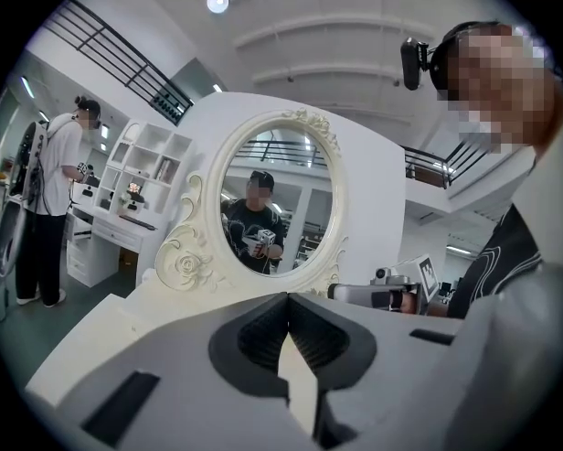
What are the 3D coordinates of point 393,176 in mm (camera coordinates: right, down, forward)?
(796, -355, 788)

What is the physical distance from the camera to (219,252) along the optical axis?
0.344 meters

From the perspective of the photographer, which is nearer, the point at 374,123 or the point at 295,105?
the point at 295,105

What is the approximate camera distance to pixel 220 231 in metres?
0.343

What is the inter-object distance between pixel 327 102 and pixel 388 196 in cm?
526.3

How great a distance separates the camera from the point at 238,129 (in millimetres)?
345

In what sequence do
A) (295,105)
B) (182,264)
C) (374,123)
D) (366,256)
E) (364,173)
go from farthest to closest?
(374,123) > (295,105) > (364,173) > (366,256) > (182,264)

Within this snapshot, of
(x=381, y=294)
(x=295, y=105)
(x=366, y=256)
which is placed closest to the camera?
(x=381, y=294)

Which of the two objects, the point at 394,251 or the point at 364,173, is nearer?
the point at 394,251

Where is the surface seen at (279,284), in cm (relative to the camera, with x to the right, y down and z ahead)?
(-0.8, 19.6, 43.2)

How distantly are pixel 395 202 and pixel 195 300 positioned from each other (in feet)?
3.718

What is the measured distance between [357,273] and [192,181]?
0.809 m

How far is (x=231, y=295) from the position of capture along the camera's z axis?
1.215 ft

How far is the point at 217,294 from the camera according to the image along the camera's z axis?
352 mm

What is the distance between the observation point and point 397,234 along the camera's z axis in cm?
70.7

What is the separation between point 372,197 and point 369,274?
473 millimetres

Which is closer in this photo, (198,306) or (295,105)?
(198,306)

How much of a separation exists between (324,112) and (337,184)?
3.455ft

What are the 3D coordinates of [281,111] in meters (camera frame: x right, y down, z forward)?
(-0.003, -0.400, 0.401)

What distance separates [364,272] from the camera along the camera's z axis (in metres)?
0.658

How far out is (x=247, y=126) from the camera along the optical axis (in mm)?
356

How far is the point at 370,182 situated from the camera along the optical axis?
0.791m

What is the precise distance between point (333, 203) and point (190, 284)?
23.80 inches
